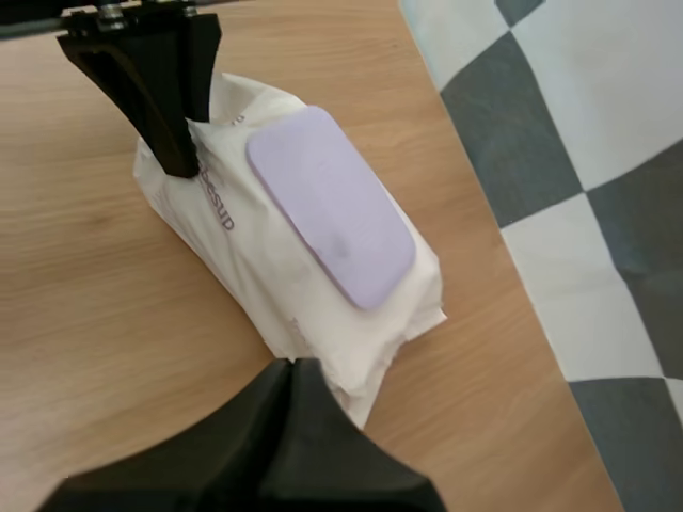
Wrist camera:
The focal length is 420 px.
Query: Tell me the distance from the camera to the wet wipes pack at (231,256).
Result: 8.8 inches
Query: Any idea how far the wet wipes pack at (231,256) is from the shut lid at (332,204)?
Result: 2.4 inches
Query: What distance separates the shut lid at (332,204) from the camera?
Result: 8.8 inches
